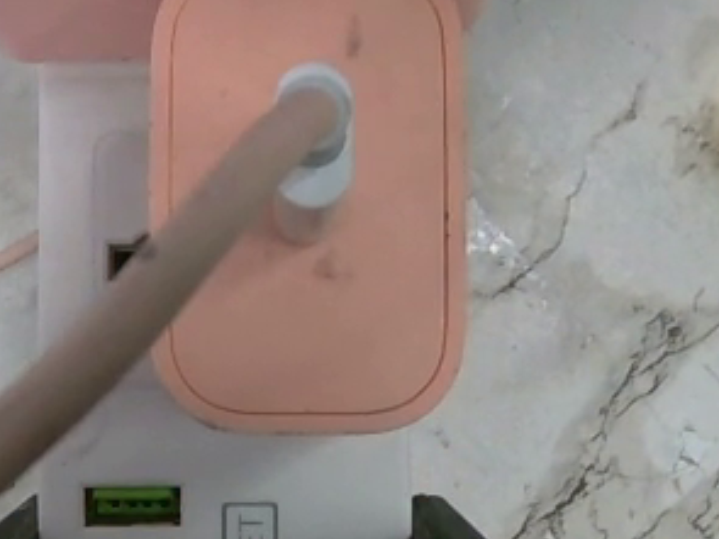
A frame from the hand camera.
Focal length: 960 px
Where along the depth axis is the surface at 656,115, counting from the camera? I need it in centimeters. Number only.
21.4
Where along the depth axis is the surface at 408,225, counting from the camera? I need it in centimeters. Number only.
8.4
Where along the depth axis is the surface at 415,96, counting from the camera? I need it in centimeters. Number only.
8.6
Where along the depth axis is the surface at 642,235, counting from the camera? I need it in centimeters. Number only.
21.6
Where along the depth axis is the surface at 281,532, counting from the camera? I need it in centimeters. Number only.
11.9
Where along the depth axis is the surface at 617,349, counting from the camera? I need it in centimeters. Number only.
21.7
